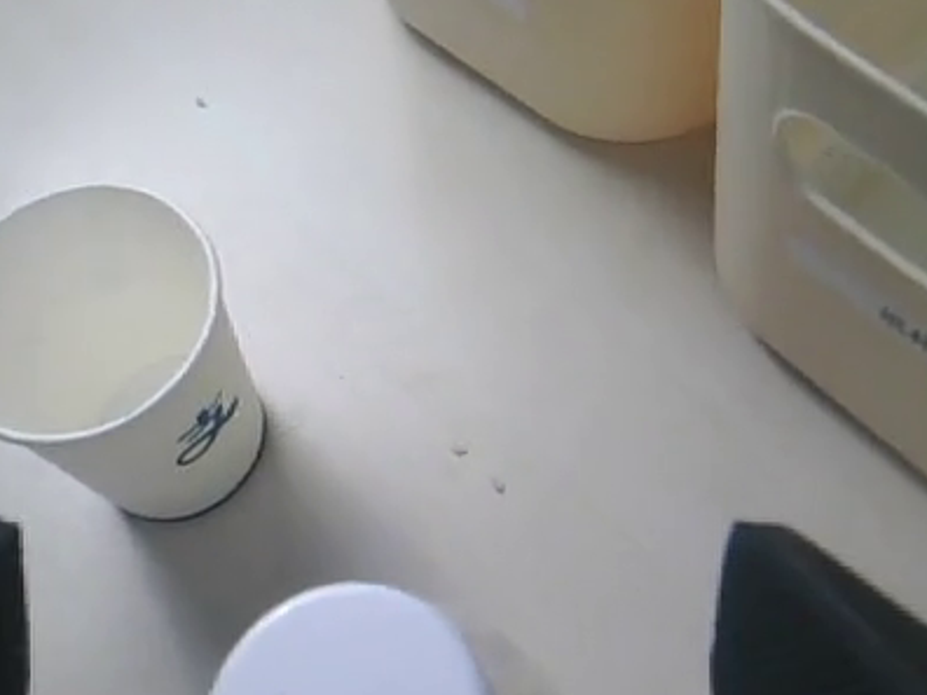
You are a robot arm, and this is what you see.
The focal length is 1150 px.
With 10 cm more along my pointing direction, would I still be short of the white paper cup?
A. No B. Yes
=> B.
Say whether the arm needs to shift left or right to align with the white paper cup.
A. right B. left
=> B.
